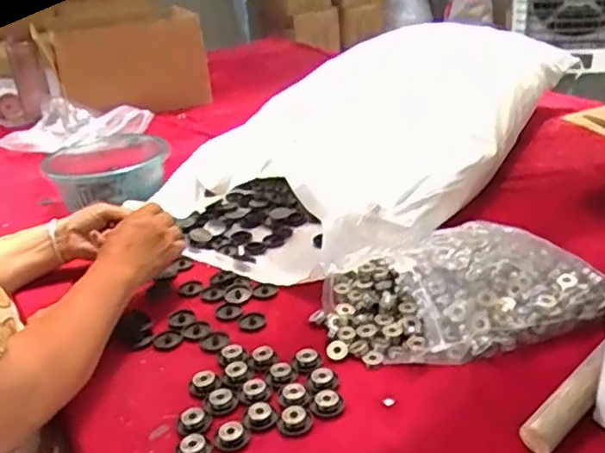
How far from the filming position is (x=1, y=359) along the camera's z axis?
0.521 metres

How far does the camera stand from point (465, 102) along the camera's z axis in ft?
3.824

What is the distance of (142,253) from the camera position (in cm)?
70.3

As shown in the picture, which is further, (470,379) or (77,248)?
(77,248)

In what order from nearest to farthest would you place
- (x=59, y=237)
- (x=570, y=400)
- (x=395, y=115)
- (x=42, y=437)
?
(x=570, y=400) < (x=42, y=437) < (x=59, y=237) < (x=395, y=115)

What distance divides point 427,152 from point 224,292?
492 millimetres

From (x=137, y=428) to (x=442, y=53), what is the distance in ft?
2.944

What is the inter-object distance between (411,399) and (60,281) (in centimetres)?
51.1

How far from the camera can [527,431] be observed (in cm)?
51.2

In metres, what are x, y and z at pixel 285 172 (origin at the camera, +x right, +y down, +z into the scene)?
(-0.024, -0.076, 0.865)

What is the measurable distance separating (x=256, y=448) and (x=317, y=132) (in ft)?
1.880

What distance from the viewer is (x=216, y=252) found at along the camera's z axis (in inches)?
33.80

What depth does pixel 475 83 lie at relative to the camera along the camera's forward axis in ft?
3.836

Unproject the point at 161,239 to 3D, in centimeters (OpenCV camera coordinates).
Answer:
(-16.7, 1.6, 72.5)

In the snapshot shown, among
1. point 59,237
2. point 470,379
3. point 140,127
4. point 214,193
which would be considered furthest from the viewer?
point 140,127

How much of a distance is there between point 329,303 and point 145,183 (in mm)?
460

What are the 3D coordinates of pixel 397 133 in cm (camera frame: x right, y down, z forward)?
(16.9, -16.4, 108.1)

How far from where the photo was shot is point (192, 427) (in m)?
0.567

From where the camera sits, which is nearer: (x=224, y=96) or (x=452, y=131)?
(x=452, y=131)

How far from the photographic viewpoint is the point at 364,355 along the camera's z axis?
0.643 metres

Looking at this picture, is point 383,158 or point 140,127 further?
point 140,127

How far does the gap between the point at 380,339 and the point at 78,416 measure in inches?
12.52

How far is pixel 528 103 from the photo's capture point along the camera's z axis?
117.9 cm
